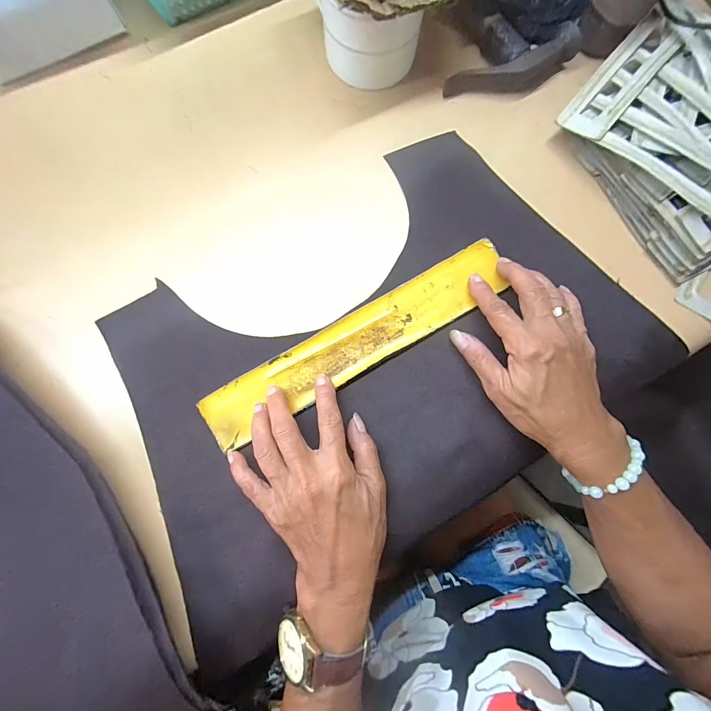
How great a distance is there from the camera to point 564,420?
0.234 metres

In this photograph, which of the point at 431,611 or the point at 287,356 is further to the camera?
the point at 431,611

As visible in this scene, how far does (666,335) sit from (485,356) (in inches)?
6.40

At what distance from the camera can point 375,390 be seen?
27.2cm

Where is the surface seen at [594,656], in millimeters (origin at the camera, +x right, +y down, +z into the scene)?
(140, 177, 198)

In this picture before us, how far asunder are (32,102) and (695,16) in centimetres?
61.6

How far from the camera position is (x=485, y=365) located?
0.258m

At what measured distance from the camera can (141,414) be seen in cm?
26.4

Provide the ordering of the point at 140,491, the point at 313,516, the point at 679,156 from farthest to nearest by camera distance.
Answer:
the point at 679,156
the point at 140,491
the point at 313,516

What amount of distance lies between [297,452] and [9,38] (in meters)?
0.413

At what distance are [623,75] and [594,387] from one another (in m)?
0.286

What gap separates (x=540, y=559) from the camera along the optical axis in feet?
1.210

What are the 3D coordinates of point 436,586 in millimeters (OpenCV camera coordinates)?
(84, 240, 350)

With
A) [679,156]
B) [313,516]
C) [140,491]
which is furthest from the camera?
[679,156]

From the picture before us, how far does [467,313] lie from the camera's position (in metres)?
0.279

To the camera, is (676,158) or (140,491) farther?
(676,158)

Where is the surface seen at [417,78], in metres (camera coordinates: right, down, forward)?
(0.059, -0.263, 0.321)

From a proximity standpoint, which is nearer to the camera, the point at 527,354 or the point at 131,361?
the point at 527,354

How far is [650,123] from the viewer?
0.287m

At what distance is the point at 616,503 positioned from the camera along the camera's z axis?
0.235 m

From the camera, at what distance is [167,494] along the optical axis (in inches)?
10.23

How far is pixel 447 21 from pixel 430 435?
408 millimetres

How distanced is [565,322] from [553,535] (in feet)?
1.048
